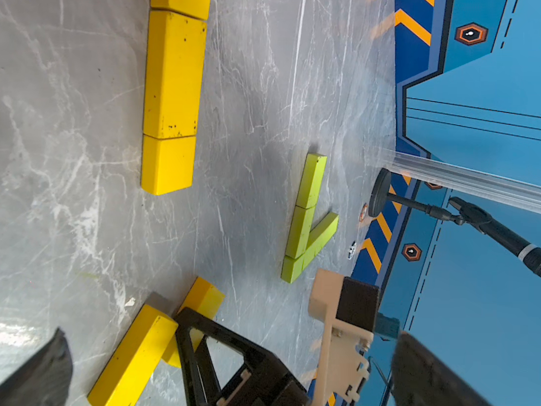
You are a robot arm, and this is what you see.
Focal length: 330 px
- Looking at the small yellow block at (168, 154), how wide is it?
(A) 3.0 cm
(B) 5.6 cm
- (A)
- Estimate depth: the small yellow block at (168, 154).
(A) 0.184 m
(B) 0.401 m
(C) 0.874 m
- (A)
